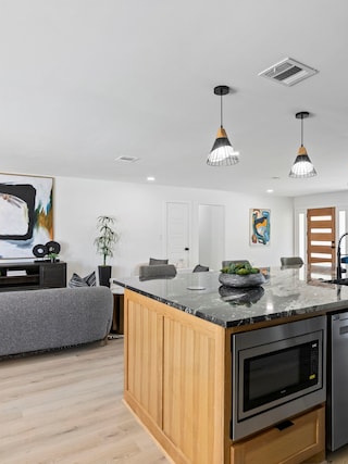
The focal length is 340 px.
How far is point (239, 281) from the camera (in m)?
2.293
